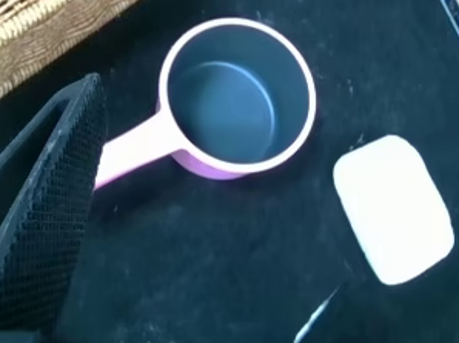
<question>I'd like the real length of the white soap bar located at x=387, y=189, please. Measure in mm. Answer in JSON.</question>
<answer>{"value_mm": 84}</answer>
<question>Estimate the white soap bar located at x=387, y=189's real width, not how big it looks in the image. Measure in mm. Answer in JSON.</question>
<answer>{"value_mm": 59}</answer>
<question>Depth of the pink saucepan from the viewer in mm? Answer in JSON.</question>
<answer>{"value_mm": 314}</answer>
